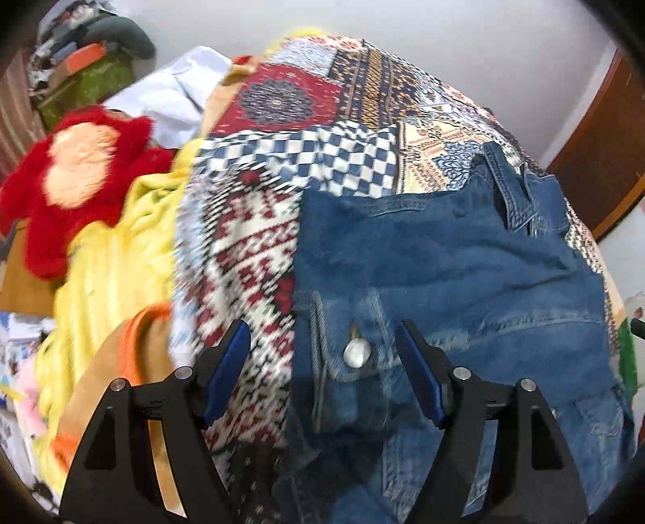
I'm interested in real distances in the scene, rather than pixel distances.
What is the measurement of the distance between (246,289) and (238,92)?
1.008 ft

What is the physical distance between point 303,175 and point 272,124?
0.14 metres

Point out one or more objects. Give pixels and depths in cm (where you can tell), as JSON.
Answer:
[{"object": "buttoned sleeve cuff", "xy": [346, 362], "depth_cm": 15.0}, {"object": "red plush toy", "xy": [76, 177]}]

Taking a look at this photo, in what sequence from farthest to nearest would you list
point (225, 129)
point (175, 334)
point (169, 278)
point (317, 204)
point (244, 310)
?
point (225, 129) > point (317, 204) > point (244, 310) > point (169, 278) > point (175, 334)

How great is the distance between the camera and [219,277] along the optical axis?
0.15 m

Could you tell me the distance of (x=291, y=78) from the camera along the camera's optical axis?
13.04 inches

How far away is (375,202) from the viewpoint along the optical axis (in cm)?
23.9

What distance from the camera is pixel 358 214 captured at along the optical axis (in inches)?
8.52

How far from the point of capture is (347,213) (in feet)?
0.69

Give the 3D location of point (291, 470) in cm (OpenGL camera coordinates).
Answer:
(-2.1, -14.4, -12.2)

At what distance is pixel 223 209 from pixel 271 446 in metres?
0.18

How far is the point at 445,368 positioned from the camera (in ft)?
0.24

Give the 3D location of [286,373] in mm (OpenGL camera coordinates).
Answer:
(-28, -88, -177)

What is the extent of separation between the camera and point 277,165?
212 millimetres

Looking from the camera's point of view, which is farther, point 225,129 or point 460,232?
point 225,129

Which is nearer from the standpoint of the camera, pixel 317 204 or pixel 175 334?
pixel 175 334

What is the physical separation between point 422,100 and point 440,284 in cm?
42.6

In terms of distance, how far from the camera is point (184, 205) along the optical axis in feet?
0.58
